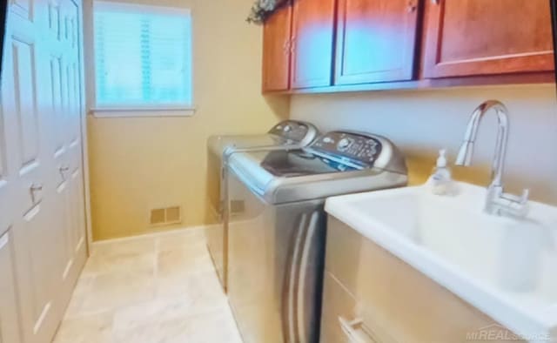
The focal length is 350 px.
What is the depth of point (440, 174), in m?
1.355
